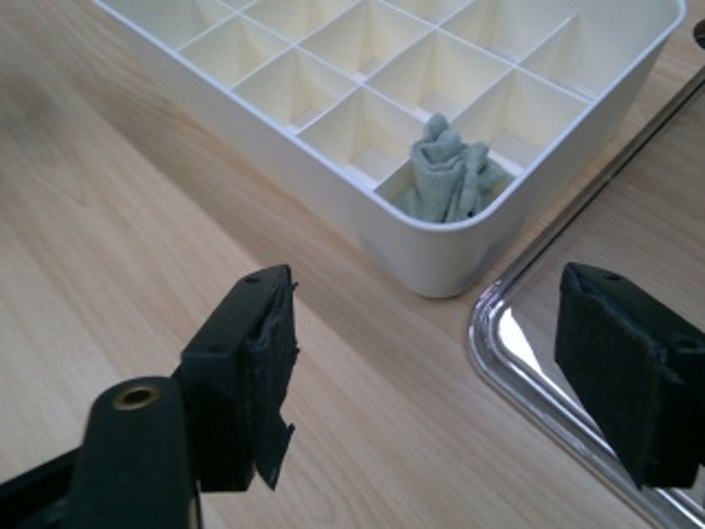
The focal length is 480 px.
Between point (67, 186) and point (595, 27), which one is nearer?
point (595, 27)

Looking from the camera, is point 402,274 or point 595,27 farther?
point 595,27

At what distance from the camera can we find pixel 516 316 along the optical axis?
0.776 feet

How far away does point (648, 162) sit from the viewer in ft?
0.89

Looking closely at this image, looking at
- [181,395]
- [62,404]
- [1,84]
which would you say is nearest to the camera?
[181,395]

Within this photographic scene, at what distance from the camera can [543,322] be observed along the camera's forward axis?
0.764ft

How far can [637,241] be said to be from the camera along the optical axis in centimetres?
24.7

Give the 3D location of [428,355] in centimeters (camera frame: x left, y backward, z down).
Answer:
(-3.8, -23.4, 4.5)

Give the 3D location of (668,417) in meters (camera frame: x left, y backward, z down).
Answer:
(-0.046, -0.066, 0.022)

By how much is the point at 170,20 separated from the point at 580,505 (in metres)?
0.38

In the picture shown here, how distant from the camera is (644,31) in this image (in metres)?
0.25

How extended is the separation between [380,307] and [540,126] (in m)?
0.14

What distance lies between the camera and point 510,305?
24.0 cm

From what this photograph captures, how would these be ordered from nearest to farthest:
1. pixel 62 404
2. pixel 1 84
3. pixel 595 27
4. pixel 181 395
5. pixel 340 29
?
pixel 181 395
pixel 62 404
pixel 595 27
pixel 340 29
pixel 1 84

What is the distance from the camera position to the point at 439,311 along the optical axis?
0.24m

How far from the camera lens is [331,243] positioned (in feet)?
0.90

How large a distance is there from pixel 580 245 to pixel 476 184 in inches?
3.05

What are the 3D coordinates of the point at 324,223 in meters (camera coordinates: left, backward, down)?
(0.016, -0.282, -0.024)

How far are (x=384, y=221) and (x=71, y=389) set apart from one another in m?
0.19

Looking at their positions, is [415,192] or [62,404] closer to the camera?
[415,192]

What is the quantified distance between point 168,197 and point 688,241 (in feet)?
1.00

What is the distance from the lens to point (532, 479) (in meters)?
0.20
